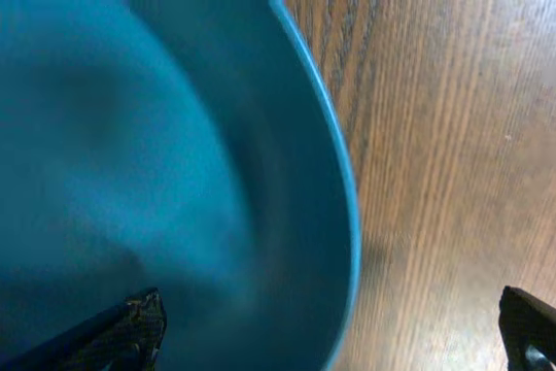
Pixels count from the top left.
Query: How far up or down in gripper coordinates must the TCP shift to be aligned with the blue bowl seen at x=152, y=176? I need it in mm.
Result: up: 24 millimeters
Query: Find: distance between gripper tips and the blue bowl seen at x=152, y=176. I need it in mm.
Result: about 77 millimeters
